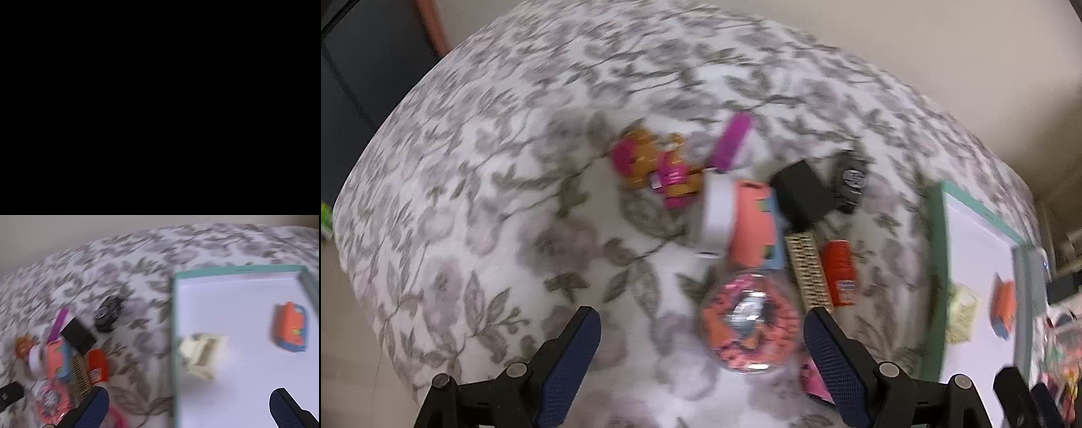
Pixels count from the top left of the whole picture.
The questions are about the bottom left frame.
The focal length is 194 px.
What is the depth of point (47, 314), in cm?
33.4
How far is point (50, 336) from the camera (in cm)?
28.6
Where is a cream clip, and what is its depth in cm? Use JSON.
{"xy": [202, 354], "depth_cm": 21.4}
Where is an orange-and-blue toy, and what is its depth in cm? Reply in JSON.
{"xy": [291, 328], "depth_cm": 22.1}
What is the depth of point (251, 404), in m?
0.197
